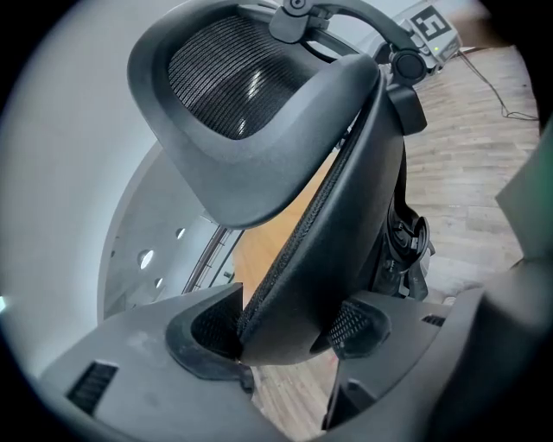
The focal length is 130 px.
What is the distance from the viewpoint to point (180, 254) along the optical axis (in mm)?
4816

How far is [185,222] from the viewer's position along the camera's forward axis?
4.938m

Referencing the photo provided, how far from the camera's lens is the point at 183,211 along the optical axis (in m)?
4.663
